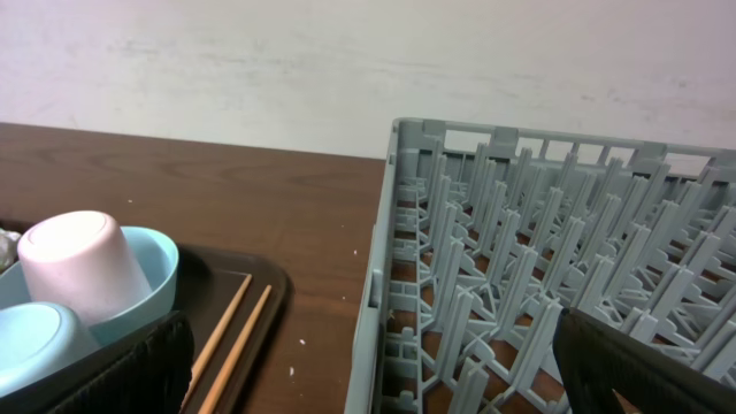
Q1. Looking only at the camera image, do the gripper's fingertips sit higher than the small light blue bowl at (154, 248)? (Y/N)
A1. N

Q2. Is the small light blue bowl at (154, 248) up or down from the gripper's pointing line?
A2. down

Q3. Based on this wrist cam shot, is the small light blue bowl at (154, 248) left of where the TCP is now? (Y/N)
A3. Y

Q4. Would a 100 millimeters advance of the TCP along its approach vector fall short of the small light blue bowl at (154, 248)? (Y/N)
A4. Y

